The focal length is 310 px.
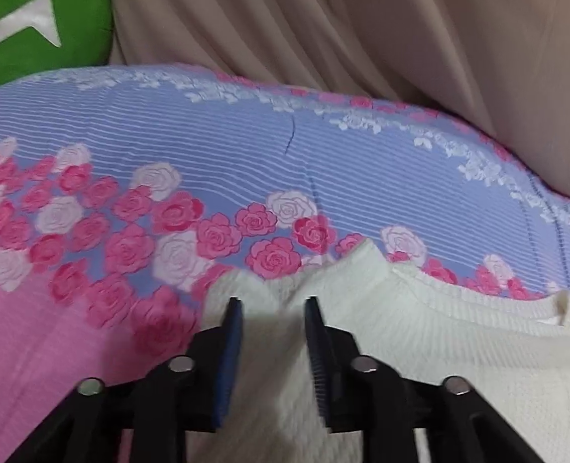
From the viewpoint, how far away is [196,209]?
188 millimetres

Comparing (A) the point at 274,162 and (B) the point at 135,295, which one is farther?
(A) the point at 274,162

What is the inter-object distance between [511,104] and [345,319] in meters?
0.411

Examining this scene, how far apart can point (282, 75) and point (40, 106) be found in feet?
1.010

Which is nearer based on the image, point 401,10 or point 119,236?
point 119,236

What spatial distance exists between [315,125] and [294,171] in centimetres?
6.3

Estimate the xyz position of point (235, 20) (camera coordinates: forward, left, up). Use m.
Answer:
(0.341, 0.063, 0.282)

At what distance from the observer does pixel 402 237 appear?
0.710ft

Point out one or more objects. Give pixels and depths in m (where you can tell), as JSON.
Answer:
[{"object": "beige draped cloth", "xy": [374, 0], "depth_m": 0.285}, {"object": "green plush cushion", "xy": [28, 20]}, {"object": "cream-white knitted garment", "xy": [450, 351], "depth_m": 0.151}]

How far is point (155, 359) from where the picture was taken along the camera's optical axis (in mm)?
128

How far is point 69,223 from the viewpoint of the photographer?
163 mm

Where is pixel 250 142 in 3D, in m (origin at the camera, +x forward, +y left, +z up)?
(0.225, 0.025, 0.067)

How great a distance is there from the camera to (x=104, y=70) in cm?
27.0

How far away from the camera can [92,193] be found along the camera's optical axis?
0.182 metres

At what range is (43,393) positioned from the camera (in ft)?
0.304

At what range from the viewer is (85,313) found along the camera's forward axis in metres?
0.128

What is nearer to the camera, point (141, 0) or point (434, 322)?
point (434, 322)

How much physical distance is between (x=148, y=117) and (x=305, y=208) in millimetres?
147
